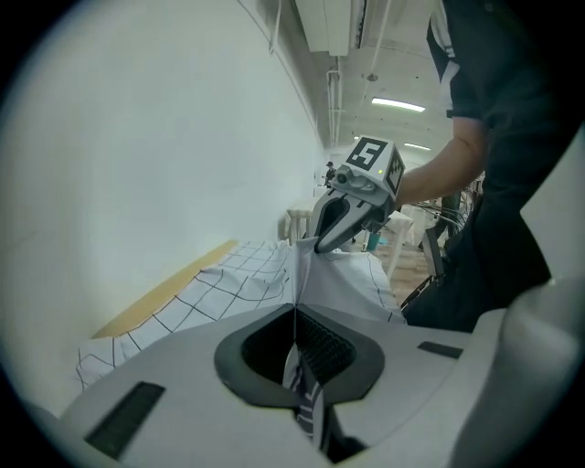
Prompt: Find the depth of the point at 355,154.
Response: 18.5 cm.

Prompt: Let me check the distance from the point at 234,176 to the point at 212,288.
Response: 49.9 cm.

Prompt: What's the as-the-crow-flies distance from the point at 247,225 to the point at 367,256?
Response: 60.4 cm.

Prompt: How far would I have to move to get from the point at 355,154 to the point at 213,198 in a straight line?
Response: 50.1 cm.

